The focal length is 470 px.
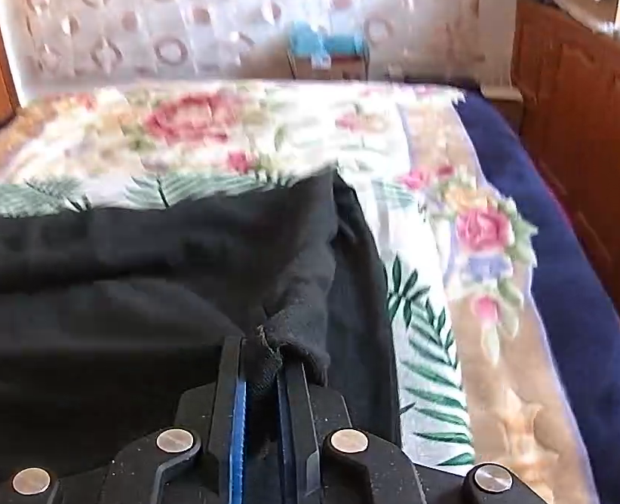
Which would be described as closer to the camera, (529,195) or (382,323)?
(382,323)

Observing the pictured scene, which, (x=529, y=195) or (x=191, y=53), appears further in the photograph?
(x=191, y=53)

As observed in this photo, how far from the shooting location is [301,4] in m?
1.794

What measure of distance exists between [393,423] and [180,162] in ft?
3.017

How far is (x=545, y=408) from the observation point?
0.485 meters

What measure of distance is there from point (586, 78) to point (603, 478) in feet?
4.362

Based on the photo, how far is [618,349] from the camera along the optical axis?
1.776ft

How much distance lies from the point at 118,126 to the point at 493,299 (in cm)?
105.5

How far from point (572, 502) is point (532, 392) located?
152mm

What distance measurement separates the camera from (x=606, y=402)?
475 mm

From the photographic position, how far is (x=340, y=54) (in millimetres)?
1747

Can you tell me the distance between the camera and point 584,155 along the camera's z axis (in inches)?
53.41

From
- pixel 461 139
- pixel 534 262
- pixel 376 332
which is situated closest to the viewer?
pixel 376 332

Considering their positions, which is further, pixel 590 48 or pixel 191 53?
pixel 191 53

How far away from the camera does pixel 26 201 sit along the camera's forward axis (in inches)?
15.15

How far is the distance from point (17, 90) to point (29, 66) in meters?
0.155

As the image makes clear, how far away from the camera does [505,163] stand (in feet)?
3.236

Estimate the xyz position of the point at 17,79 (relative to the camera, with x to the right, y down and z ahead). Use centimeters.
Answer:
(-148.7, -88.8, 197.7)

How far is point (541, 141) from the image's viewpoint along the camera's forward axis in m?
1.665

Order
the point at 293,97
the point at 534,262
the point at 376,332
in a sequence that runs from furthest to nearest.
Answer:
the point at 293,97
the point at 534,262
the point at 376,332

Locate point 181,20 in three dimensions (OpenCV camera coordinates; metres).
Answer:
(-0.544, -1.011, 1.836)

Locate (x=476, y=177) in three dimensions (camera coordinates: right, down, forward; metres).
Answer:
(0.348, -0.150, 0.933)

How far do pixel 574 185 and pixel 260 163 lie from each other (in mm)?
1112
